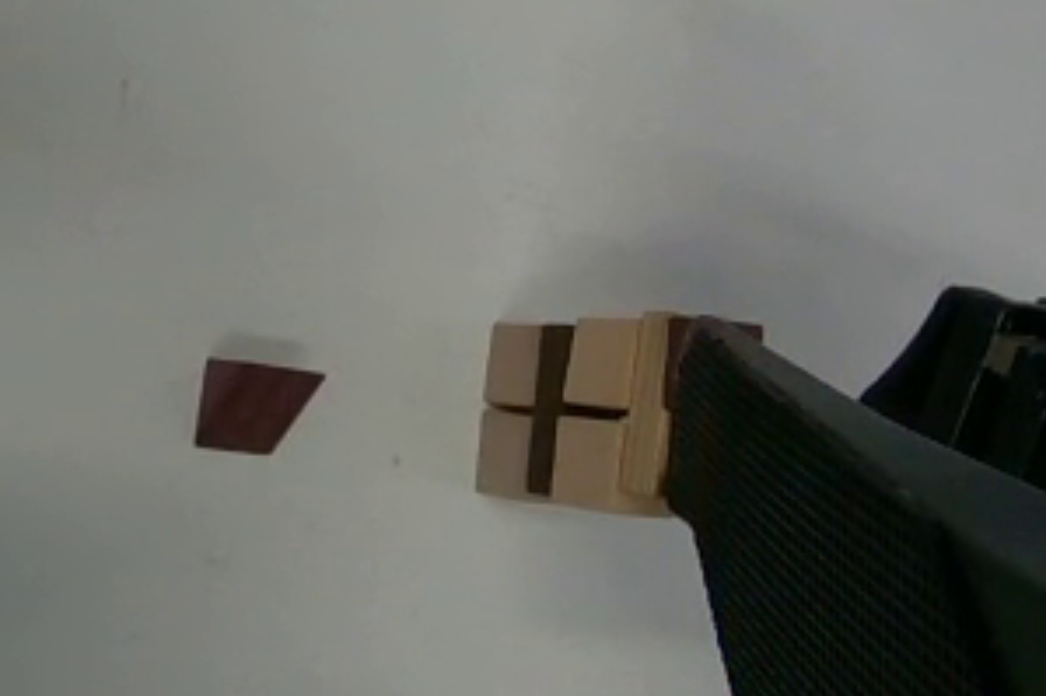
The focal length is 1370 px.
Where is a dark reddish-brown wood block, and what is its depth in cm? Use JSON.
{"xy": [250, 403], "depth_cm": 44.6}
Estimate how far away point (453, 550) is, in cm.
49.8
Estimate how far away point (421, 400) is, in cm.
49.5
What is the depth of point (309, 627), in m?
0.46
